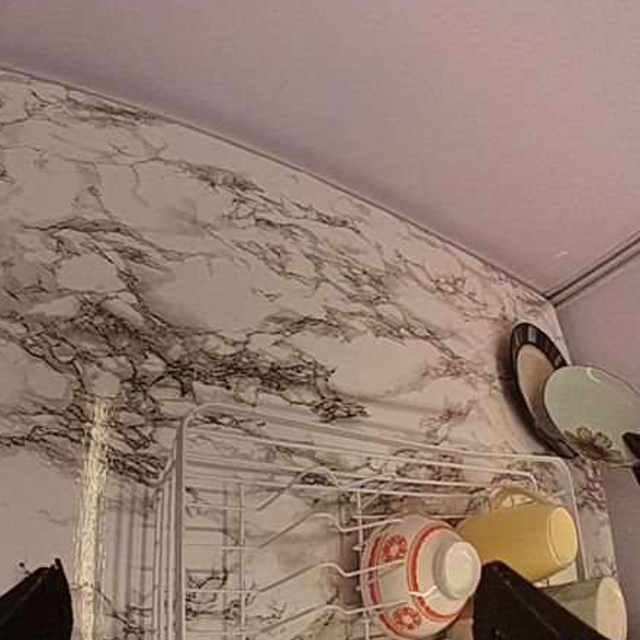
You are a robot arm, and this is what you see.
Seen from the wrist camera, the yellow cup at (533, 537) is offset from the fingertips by nine inches right.
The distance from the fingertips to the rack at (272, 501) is eleven inches.
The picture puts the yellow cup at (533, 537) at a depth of fourteen inches.
